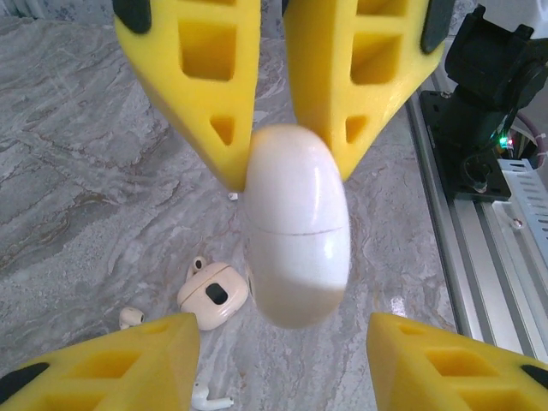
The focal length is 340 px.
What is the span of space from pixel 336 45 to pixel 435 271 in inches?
11.46

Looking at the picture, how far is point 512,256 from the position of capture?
323 mm

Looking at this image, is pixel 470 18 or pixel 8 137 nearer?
pixel 470 18

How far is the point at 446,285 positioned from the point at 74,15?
810 millimetres

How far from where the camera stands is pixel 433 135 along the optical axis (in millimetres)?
419

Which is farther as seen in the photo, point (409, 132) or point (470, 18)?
point (409, 132)

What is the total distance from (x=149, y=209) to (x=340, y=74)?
0.308 metres

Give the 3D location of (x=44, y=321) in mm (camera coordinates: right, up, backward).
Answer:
(-187, -92, -266)

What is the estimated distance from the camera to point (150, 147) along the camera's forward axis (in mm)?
398

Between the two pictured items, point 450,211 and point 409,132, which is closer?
point 450,211

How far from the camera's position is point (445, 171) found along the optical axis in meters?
0.377

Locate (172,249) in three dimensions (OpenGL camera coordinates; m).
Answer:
(-0.098, -0.041, -0.312)

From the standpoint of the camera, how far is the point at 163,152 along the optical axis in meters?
0.394

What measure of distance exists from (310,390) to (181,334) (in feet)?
0.658

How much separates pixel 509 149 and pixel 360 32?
457mm

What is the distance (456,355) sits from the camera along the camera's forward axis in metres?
0.068

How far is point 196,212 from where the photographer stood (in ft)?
1.117

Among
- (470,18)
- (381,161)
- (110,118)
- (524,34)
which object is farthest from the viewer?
(110,118)

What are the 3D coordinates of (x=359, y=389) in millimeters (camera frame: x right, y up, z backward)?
(60, -135, -245)

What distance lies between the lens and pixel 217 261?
30.6 centimetres

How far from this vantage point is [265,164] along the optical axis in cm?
6.6

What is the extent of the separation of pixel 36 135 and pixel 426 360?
0.482 m

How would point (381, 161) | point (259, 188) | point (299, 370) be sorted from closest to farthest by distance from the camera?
1. point (259, 188)
2. point (299, 370)
3. point (381, 161)
